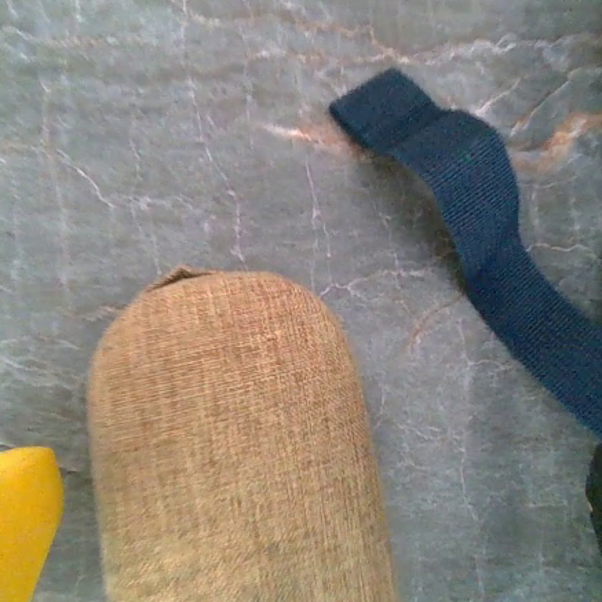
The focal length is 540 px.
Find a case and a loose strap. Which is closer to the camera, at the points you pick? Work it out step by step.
Case: pixel (230, 437), depth ~ 10.7 cm
Loose strap: pixel (499, 285), depth ~ 16.2 cm
Comparison: 10.7 < 16.2
Closer to the camera: case
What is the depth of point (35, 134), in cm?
13.6
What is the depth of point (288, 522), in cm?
10.7
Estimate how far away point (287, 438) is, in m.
0.110
